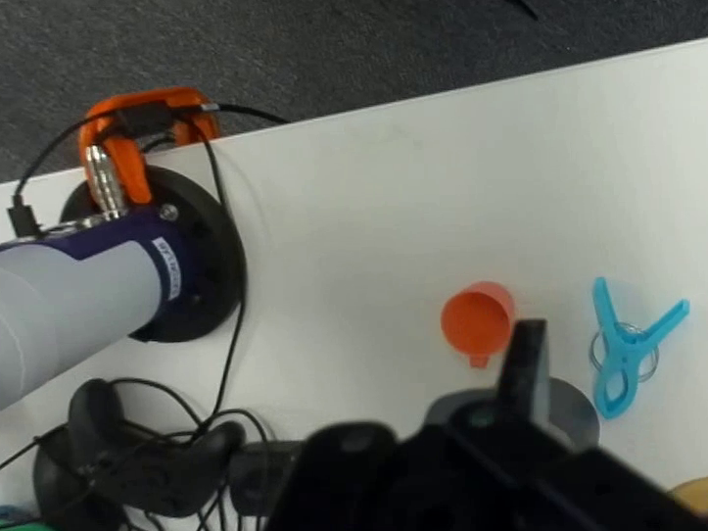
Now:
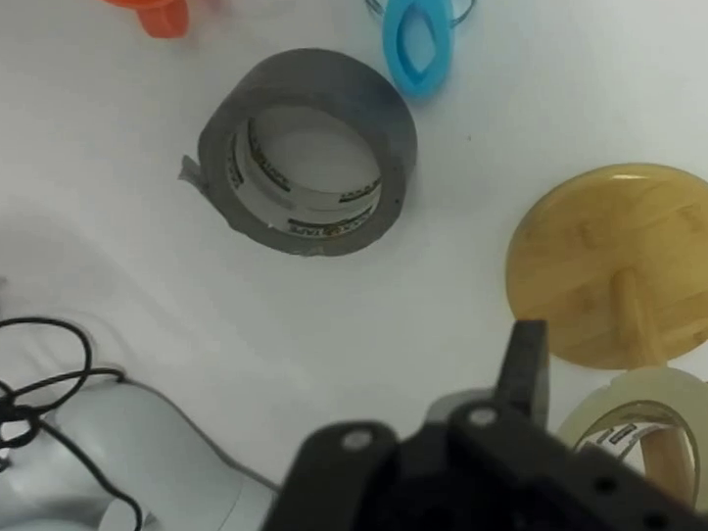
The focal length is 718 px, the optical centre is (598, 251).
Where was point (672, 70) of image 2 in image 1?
out of view
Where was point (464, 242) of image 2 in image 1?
hidden
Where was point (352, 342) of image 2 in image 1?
out of view
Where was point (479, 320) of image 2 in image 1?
out of view
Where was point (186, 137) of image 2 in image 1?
hidden
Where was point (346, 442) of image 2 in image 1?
on the gripper
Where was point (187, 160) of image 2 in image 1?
hidden
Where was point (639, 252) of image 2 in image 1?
out of view
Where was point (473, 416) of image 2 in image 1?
on the gripper
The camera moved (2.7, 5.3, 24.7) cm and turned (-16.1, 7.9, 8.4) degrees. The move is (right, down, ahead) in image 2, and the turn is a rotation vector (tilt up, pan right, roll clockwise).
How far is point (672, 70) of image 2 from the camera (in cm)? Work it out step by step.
In image 1: out of view, so can't triangulate
Depth by eye ≈ 40.4 cm
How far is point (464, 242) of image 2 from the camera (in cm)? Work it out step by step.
In image 1: hidden, so can't triangulate
Depth by eye ≈ 46.1 cm
